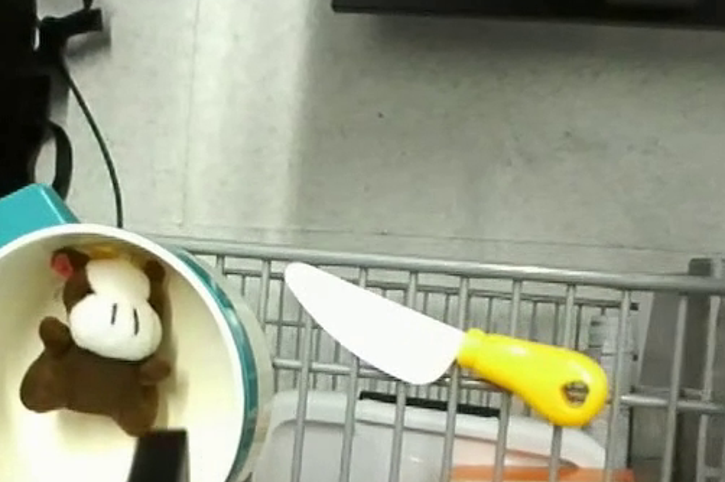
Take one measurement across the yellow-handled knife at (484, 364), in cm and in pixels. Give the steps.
Actual size ≈ 12.2 cm
Edges: (303, 305), (603, 403)
Size in the image = √((603 - 303)² + (403 - 305)²) = 316 px
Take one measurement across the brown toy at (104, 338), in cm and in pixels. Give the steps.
Actual size ≈ 4.6 cm
Edges: (41, 323), (159, 351)
Size in the image = √((159 - 41)² + (351 - 323)²) = 121 px
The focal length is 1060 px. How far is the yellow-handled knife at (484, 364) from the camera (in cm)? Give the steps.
Distance from the camera = focal length · actual size / size in the image = 1060 · 12.2 / 316 = 40.9 cm
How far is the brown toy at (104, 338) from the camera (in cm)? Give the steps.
Distance from the camera = focal length · actual size / size in the image = 1060 · 4.6 / 121 = 40.3 cm
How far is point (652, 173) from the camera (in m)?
1.09
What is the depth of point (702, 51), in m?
1.07
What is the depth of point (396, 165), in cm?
115.1
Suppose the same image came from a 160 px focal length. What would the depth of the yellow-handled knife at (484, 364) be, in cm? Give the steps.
Distance from the camera = focal length · actual size / size in the image = 160 · 12.2 / 316 = 6.2 cm
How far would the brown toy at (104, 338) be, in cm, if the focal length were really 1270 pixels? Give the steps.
Distance from the camera = focal length · actual size / size in the image = 1270 · 4.6 / 121 = 48.3 cm
